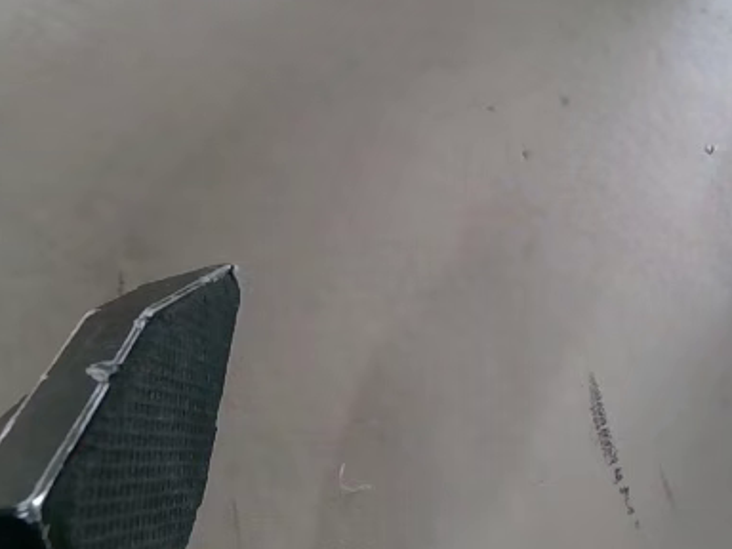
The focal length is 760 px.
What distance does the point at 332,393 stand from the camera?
0.137m

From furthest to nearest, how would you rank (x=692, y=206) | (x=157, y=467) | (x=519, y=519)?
(x=692, y=206) > (x=519, y=519) > (x=157, y=467)

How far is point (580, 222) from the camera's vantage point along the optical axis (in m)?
0.159

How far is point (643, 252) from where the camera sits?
15.5 centimetres

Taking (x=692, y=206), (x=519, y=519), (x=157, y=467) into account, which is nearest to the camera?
(x=157, y=467)

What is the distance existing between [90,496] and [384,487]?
0.071 meters

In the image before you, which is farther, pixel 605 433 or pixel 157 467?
pixel 605 433

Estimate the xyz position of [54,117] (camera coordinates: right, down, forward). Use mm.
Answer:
(-68, -35, 168)

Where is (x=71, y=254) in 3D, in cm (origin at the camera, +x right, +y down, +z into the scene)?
(-5.7, -0.4, 15.1)

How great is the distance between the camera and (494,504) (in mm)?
129

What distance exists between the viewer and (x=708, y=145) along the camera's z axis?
17.1cm

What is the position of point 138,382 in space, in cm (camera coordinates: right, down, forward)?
(-2.1, 1.0, 7.4)

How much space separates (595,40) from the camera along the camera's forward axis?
0.616ft

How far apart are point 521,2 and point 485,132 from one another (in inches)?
1.92

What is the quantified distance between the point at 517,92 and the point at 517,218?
37 mm

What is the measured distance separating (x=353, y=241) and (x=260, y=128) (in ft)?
0.119

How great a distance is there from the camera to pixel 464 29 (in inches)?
7.39

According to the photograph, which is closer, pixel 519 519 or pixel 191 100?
pixel 519 519

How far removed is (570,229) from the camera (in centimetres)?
15.8

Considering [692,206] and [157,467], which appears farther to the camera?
[692,206]

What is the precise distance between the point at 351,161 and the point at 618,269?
0.061 meters

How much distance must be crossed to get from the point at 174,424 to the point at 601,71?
0.145 meters

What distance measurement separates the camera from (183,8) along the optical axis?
0.188 metres
